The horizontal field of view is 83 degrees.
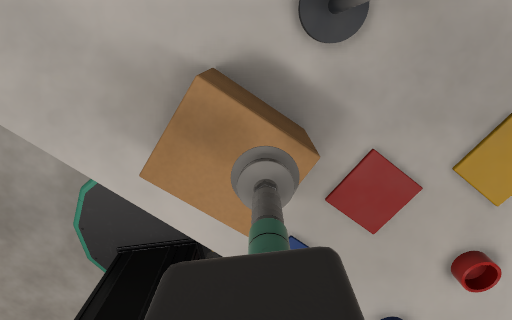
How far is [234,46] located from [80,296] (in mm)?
1590

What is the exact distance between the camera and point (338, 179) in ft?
1.238

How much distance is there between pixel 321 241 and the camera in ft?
1.352

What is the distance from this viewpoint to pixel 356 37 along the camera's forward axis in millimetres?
316

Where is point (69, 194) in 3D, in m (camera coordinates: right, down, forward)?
(-0.780, 0.144, 1.218)

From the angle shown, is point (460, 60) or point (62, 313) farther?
point (62, 313)

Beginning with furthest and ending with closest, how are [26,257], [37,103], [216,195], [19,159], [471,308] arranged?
[26,257] > [19,159] > [471,308] > [37,103] > [216,195]

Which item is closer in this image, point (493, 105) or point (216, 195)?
point (216, 195)

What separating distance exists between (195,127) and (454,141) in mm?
315

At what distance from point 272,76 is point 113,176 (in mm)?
238

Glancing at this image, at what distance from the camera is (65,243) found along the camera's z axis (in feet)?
4.288

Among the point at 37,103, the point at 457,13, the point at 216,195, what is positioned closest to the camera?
the point at 216,195

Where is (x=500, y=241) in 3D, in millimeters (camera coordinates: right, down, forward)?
(346, 115, 412)

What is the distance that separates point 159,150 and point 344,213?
10.01 inches

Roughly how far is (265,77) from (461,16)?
216 millimetres

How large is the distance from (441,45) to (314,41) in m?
0.139

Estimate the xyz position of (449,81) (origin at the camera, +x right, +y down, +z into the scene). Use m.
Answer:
(0.221, -0.090, 0.333)

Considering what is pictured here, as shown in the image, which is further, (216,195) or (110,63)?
(110,63)

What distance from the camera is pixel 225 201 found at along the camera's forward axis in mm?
280

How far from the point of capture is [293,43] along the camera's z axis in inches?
12.53

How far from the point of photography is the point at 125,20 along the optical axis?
310 millimetres

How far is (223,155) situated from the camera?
262 millimetres

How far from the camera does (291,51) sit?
321 millimetres
